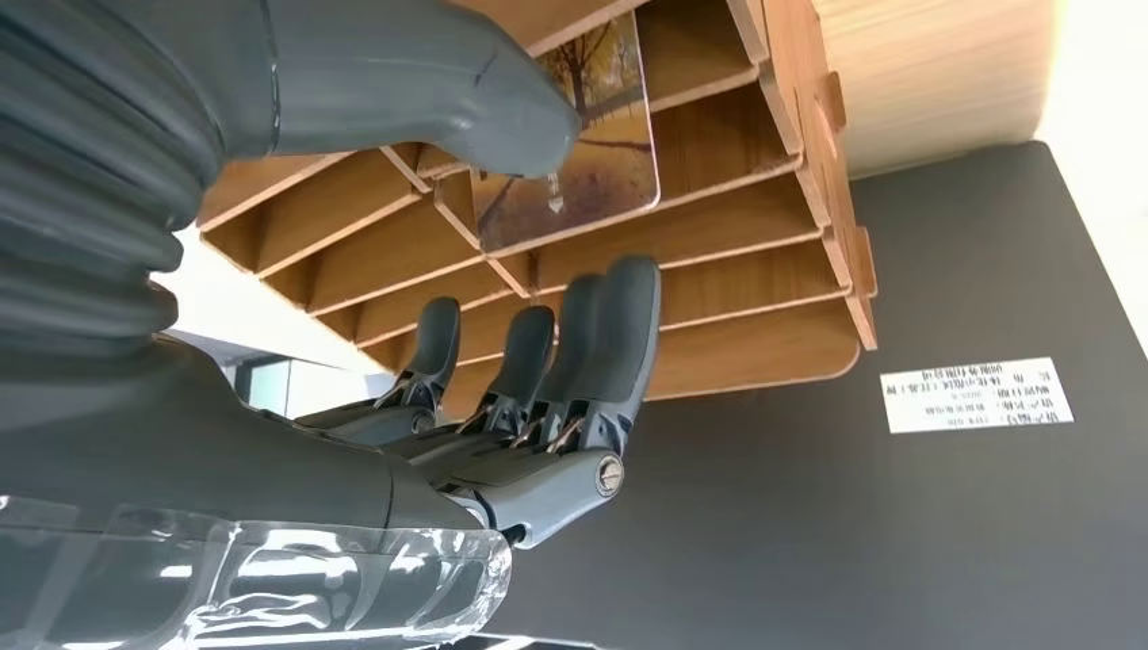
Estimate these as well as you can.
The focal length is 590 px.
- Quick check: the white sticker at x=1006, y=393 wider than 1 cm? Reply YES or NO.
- YES
